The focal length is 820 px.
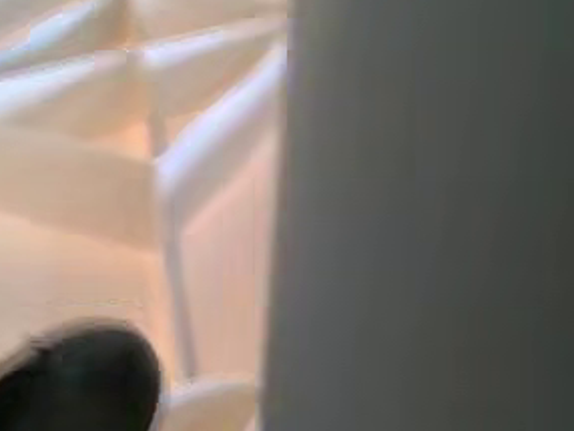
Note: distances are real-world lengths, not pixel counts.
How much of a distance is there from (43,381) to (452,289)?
0.153 ft

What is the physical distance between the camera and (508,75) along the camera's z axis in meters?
0.041

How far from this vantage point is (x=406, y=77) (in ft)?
0.144

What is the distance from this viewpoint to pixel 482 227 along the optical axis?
0.044 m

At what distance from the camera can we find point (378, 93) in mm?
46

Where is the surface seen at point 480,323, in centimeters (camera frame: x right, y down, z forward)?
(1.1, 0.6, 4.7)

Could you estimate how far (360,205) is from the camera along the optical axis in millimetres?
48

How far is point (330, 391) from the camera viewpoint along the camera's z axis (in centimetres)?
5.6

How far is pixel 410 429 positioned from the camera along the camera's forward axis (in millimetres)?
53

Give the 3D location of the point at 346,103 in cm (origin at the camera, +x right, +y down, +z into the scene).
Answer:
(0.3, -0.6, 4.8)

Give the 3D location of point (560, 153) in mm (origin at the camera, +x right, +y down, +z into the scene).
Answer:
(14, -3, 41)

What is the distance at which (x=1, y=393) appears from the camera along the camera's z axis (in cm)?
7.3

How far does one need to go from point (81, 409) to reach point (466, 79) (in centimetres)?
5.7

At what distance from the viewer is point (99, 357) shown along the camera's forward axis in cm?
8.8
